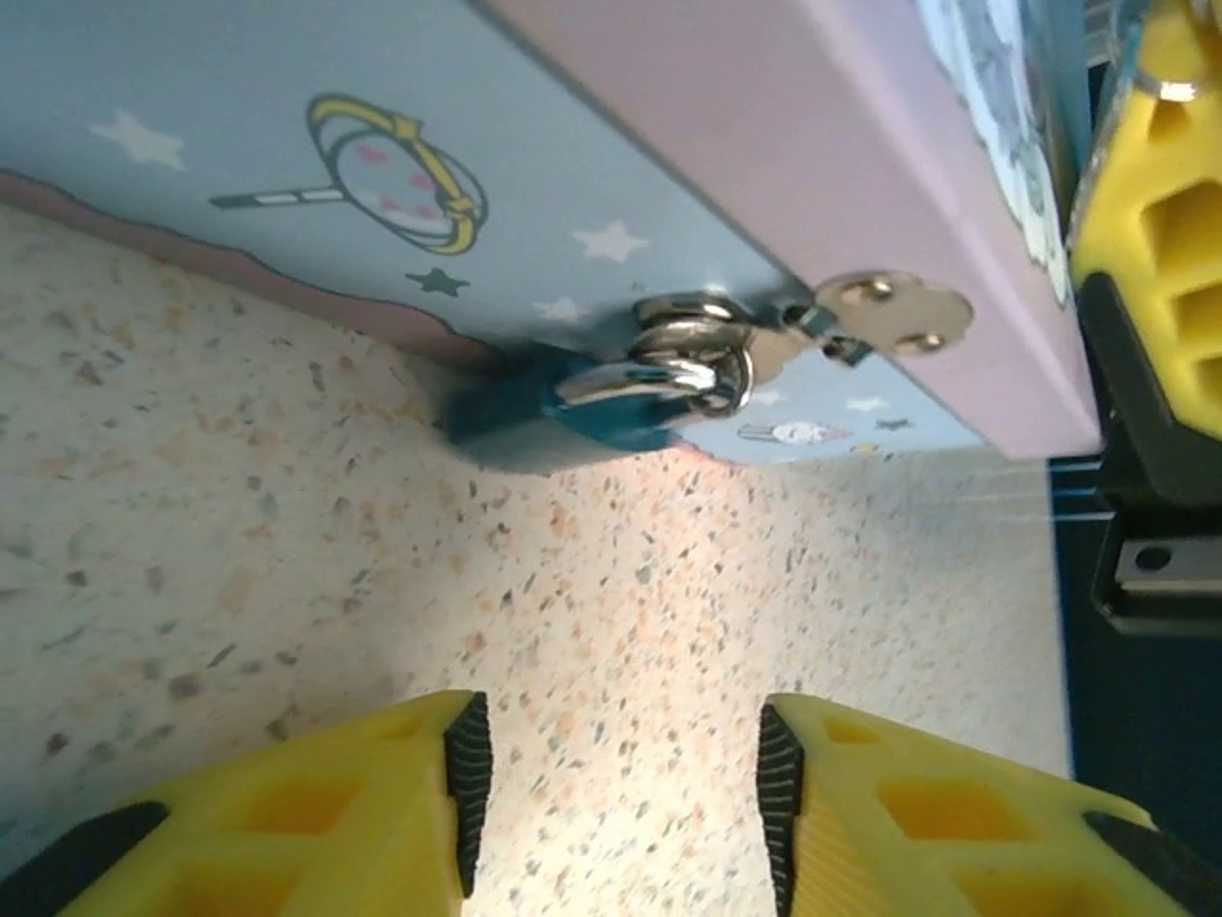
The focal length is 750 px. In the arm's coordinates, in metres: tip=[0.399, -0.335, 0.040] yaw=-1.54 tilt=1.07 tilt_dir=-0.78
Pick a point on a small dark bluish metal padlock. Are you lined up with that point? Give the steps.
Small dark bluish metal padlock: at (558, 419)
Spot straight below the gripper: (475, 709)
Error right in the picture ≈ -0.012 m, ignoring height (the point only appears right of the landing spot because of the viewpoint)
Error up in the picture ≈ 0.038 m
Picture right, in the arm's axes = (cos(yaw), sin(yaw)) = (cos(-1.54), sin(-1.54)) = (0.031, -1.000)
Picture up, in the arm's axes = (-sin(yaw), cos(yaw)) = (1.000, 0.031)
Move = error right × picture right + error up × picture up = -0.012 × (0.031, -1.000) + 0.038 × (1.000, 0.031) = (0.038, 0.013) m
Target = tip + move = (0.399, -0.335) + (0.038, 0.013) = (0.437, -0.322) m
Length of the move = √(0.038² + 0.013²) = 0.040 m
Lined up (within 0.02 m)? 0.040 ≥ 0.02, so no
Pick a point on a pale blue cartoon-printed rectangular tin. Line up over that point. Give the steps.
Pale blue cartoon-printed rectangular tin: at (289, 115)
Spot straight below the gripper: (475, 709)
Error right in the picture ≈ -0.054 m
Error up in the picture ≈ 0.051 m
Picture right, in the arm's axes = (cos(yaw), sin(yaw)) = (cos(-1.54), sin(-1.54)) = (0.031, -1.000)
Picture up, in the arm's axes = (-sin(yaw), cos(yaw)) = (1.000, 0.031)
Move = error right × picture right + error up × picture up = -0.054 × (0.031, -1.000) + 0.051 × (1.000, 0.031) = (0.049, 0.056) m
Target = tip + move = (0.399, -0.335) + (0.049, 0.056) = (0.448, -0.279) m
Length of the move = √(0.049² + 0.056²) = 0.074 m
Lined up to begin with (within 0.02 m)? 0.074 ≥ 0.02, so no
